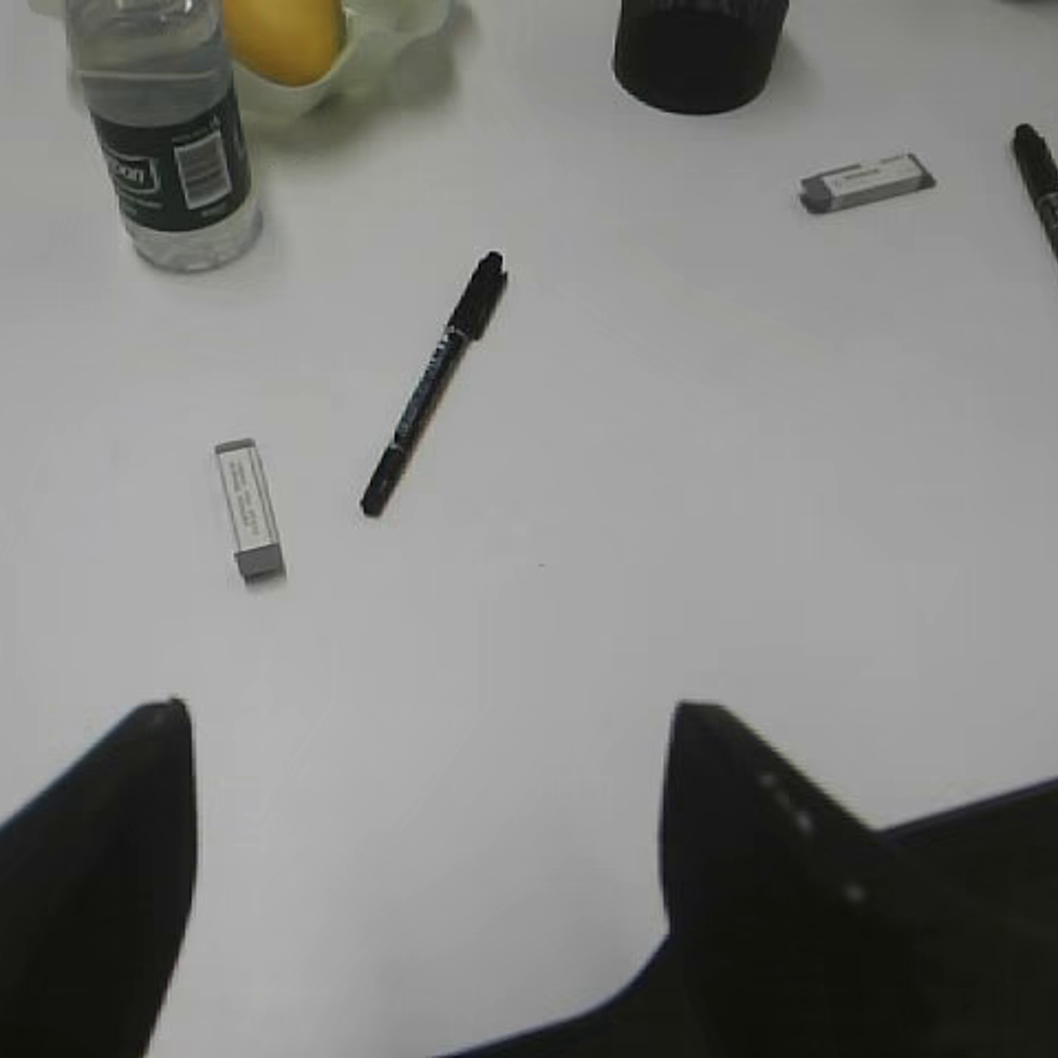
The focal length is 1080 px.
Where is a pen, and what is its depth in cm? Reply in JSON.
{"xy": [435, 382], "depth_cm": 41.5}
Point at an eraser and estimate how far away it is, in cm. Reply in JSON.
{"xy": [250, 508], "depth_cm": 38.0}
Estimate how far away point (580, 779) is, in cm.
33.1
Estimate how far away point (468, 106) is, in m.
0.522
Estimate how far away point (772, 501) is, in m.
0.389
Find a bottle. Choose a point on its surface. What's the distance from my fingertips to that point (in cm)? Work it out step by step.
Where the fingertips would meet: pixel (431, 789), depth ≈ 12.0 cm
Bottle: pixel (164, 144), depth ≈ 40.9 cm
Forward = object depth − fingertip depth = 40.9 − 12.0 = 28.9 cm
Right of the fingertips ≈ -9.5 cm
Down from the fingertips ≈ -16.5 cm
Distance = √(forward² + right² + down²) = √(28.9² + (-9.5)² + (-16.5)²) = 34.6 cm
